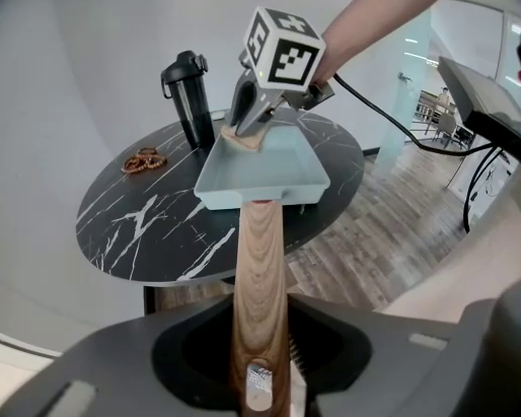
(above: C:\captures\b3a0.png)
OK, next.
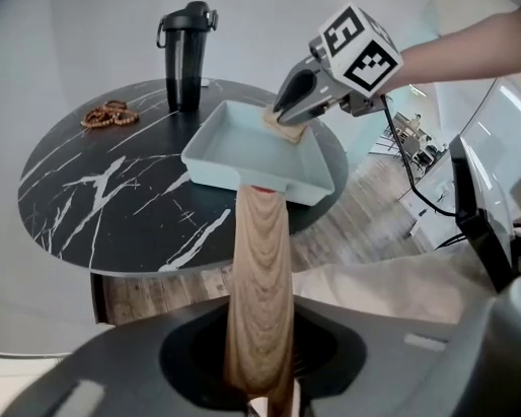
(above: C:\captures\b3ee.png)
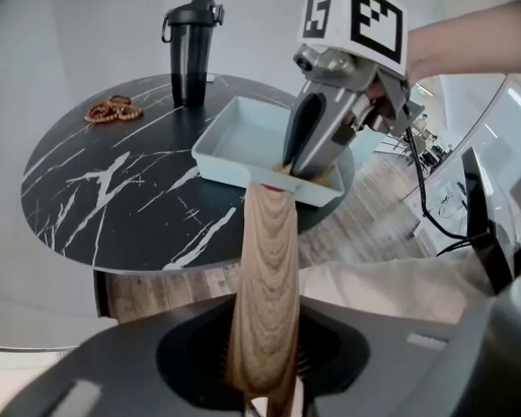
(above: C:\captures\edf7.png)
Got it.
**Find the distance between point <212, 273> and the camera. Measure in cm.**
around 70.4 cm

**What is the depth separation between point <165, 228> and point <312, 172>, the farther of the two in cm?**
around 3.0 cm

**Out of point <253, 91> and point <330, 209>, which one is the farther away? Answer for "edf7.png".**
point <253, 91>

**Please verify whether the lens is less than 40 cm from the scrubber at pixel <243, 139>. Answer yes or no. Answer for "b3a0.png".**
yes

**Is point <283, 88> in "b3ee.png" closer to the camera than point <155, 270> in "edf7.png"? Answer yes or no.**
no

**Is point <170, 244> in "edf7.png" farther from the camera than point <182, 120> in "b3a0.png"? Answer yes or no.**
no

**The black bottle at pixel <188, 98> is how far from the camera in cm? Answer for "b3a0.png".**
around 27.7 cm

